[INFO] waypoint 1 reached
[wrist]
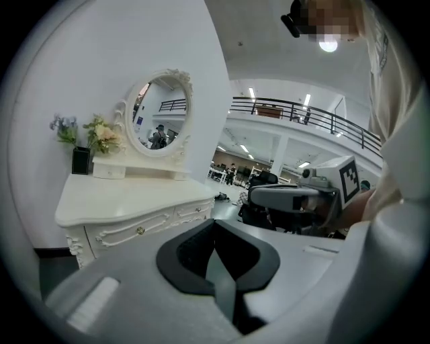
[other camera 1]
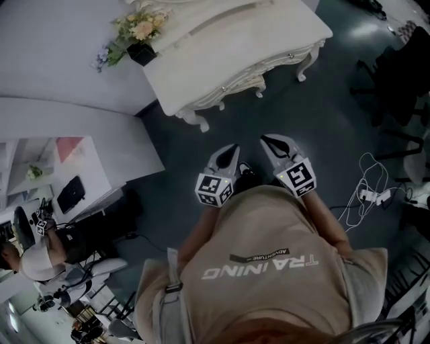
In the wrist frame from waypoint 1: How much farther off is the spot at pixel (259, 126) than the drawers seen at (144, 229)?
Approximately 100.6 in
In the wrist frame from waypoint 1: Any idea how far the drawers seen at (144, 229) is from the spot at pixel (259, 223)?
Approximately 49.6 in
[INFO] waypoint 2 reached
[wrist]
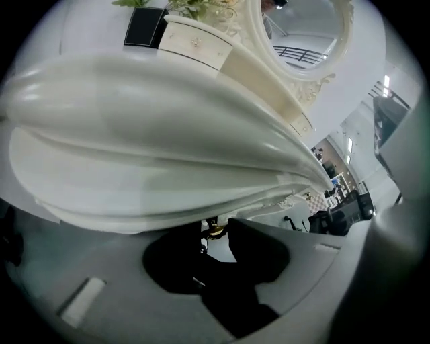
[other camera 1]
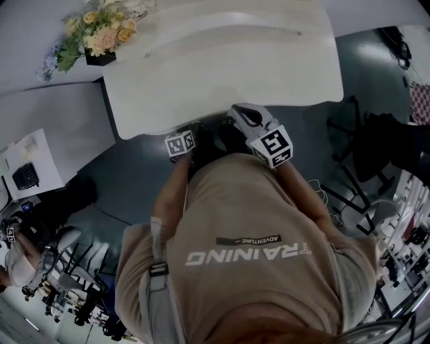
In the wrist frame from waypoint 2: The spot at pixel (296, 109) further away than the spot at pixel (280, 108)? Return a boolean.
False
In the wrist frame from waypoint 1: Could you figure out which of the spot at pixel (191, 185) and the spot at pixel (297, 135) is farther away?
The spot at pixel (297, 135)
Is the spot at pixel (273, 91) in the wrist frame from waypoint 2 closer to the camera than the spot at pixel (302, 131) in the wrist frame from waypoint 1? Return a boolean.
True
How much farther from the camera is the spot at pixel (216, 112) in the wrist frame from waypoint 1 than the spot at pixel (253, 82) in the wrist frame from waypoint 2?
35.4 in
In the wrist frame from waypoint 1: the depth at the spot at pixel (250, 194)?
Approximately 5.8 in
